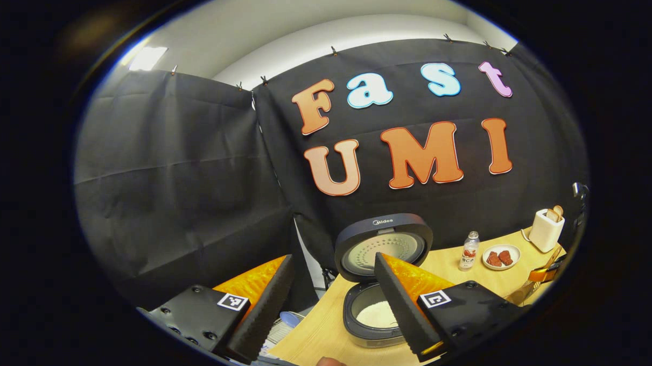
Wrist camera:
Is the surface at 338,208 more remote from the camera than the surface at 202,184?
yes
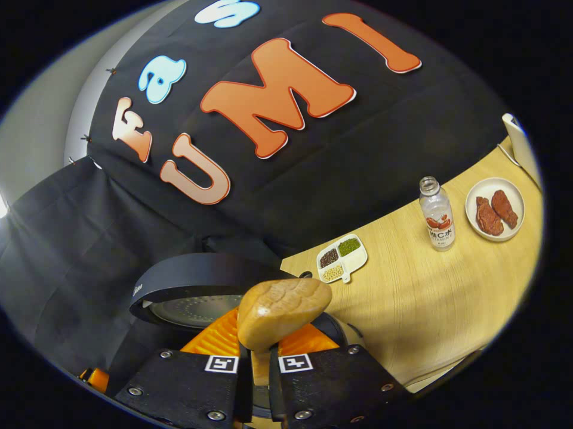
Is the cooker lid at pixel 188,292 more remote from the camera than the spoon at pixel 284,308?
yes
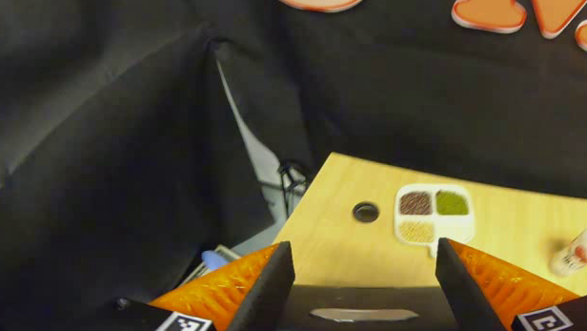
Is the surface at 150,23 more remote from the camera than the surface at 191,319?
yes
